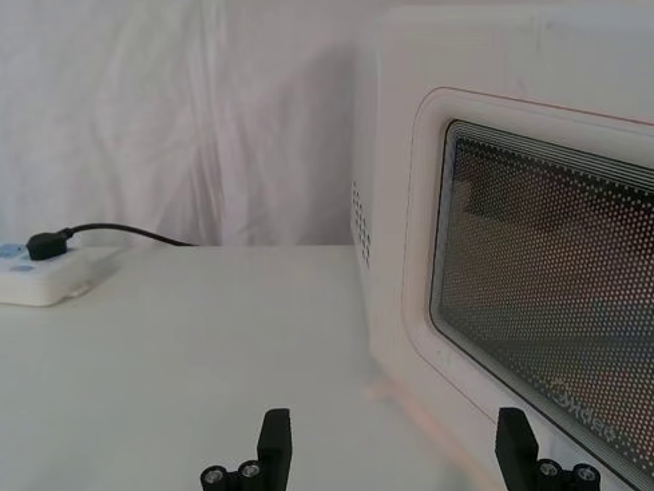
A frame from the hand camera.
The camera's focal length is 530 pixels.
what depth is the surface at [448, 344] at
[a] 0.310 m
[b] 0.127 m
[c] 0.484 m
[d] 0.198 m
a
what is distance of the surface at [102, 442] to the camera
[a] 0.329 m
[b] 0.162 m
a
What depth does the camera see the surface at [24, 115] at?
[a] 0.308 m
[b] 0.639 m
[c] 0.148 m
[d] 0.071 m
b
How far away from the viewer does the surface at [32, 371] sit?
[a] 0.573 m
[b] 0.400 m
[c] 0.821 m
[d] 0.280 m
b
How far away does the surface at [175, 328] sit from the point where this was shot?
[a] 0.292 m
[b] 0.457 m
b
